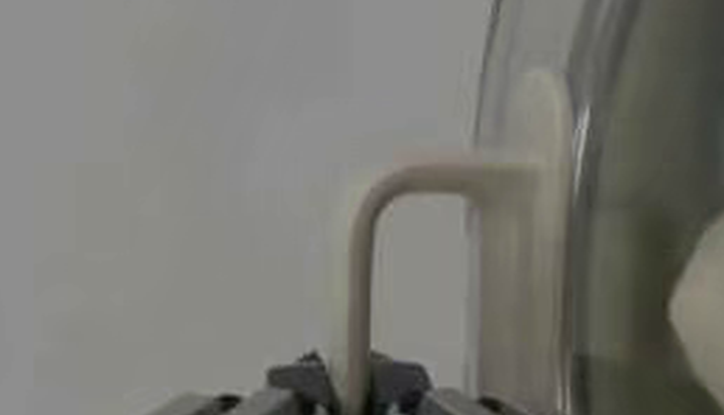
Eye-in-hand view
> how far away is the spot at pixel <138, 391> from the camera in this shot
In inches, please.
21.0
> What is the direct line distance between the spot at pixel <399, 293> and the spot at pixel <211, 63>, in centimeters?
17.3
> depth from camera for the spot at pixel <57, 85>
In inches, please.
20.4
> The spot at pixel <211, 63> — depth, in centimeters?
52.5
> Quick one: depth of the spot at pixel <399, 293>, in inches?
21.6
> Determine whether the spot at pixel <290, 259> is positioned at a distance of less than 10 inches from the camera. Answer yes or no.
no
